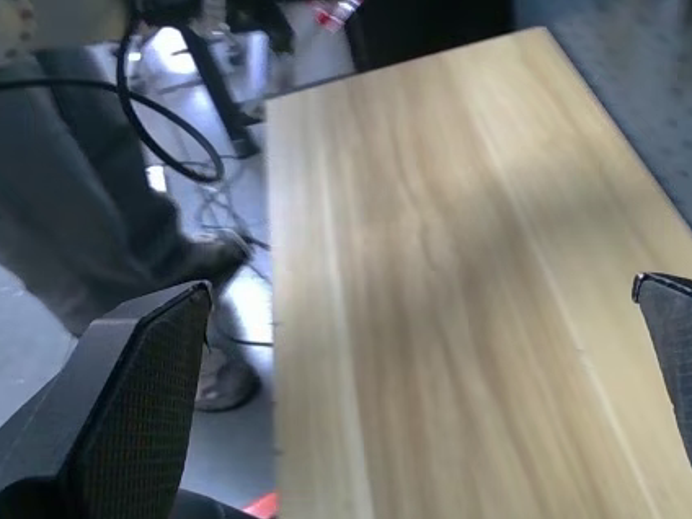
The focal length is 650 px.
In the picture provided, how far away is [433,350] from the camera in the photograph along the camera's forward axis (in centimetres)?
39.7

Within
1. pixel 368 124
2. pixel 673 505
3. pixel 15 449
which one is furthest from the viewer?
pixel 368 124

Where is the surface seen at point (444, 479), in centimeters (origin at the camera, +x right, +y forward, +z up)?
(5.3, 34.3, -11.7)

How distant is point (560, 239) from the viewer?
427 mm

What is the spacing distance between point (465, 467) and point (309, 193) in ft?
0.87

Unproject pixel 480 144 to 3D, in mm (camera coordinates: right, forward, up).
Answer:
(109, 514, 93)

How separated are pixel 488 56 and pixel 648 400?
1.222ft

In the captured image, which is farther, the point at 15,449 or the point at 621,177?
the point at 621,177

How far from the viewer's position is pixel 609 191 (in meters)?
0.44

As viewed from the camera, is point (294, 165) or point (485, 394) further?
point (294, 165)

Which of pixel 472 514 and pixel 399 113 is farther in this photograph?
pixel 399 113

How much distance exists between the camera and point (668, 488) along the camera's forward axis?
0.31 meters

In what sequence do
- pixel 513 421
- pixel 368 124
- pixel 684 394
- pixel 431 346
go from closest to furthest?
pixel 684 394, pixel 513 421, pixel 431 346, pixel 368 124

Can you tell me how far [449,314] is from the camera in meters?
0.41

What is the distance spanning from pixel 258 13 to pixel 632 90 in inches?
10.49

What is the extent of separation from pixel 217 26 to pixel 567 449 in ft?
0.95

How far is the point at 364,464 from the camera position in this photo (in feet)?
1.19

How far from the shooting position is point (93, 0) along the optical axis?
11.94 inches

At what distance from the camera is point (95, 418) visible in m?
0.07

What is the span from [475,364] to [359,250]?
130mm

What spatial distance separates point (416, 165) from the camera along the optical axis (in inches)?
20.29

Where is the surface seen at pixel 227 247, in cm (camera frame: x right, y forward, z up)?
(-25.9, 141.6, 2.8)

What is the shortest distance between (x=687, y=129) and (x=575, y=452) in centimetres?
19.9
